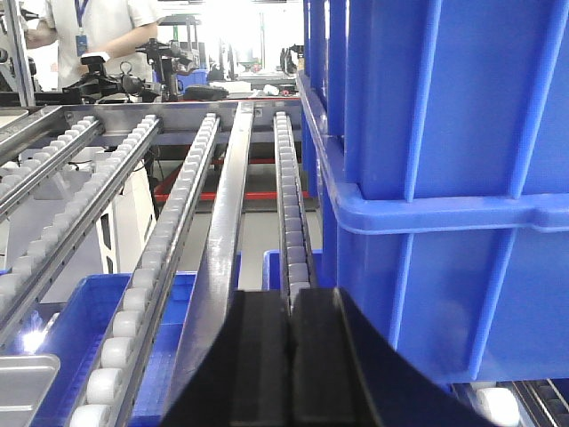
Do you know how far the fingertips are from the large blue crate at pixel column 445, row 160?
=> Right now, the large blue crate at pixel column 445, row 160 is 6.8 in from the gripper tips.
